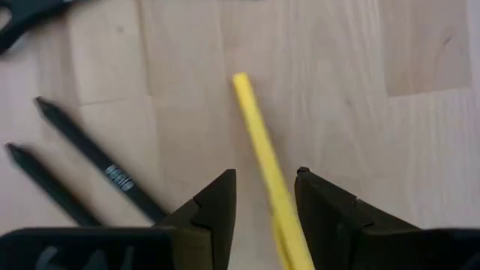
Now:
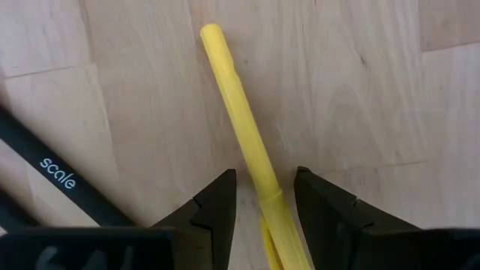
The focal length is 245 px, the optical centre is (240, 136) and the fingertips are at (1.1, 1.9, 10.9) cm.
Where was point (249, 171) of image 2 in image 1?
[265, 177]
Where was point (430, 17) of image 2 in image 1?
[392, 72]
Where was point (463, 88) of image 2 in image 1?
[418, 123]
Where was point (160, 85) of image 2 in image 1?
[199, 112]
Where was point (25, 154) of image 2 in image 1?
[91, 163]
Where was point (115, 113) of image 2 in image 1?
[163, 131]
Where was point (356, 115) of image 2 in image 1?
[343, 140]
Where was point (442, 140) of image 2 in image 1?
[405, 160]
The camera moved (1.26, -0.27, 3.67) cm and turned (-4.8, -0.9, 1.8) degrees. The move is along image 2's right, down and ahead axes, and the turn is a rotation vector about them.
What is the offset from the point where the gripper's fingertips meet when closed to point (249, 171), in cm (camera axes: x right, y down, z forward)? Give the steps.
In image 1: (265, 177)
Lens distortion: small
With the camera's turn undone = (265, 177) rotated by (4.8, 0.9, -1.8) degrees = (270, 155)
Shift in x = 270 − 249 = 21 px
Pixels from centre = 270 − 240 = 30 px
Depth = (focal length × move right − pixels from centre × move ahead) / shift = (245 × 1.26 − 30 × 3.67) / 21 = (308.7 − 110.1) / 21 = 198.6 / 21 = 9.5 cm
Right of the camera = (x − centre x) × depth / focal length = (249 − 240) × 9.5 / 245 = 0.3 cm
Down from the camera = (y − centre y) × depth / focal length = (171 − 136) × 9.5 / 245 = 1.4 cm
From the fingertips = (right, down, depth) − fingertips = (0.3, 1.4, 9.5) − (1.1, 1.9, 10.9) = (-0.8, -0.5, -1.4) cm
Between the fingers? yes
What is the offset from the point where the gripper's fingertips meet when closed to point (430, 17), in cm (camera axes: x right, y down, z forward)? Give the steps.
In image 1: (392, 72)
Lens distortion: small
With the camera's turn undone = (392, 72) rotated by (4.8, 0.9, -1.8) degrees = (399, 44)
Shift in x = 399 − 430 = -31 px
Pixels from centre = 399 − 240 = 159 px
Depth = (focal length × move right − pixels from centre × move ahead) / shift = (245 × 1.26 − 159 × 3.67) / (-31) = (308.7 − 583.53) / (-31) = -274.83 / (-31) = 8.9 cm
Right of the camera ≈ 7.0 cm
Down from the camera ≈ -4.4 cm
From the fingertips = (right, down, depth) − fingertips = (7.0, -4.4, 8.9) − (1.1, 1.9, 10.9) = (5.9, -6.3, -2.0) cm
Between the fingers? no
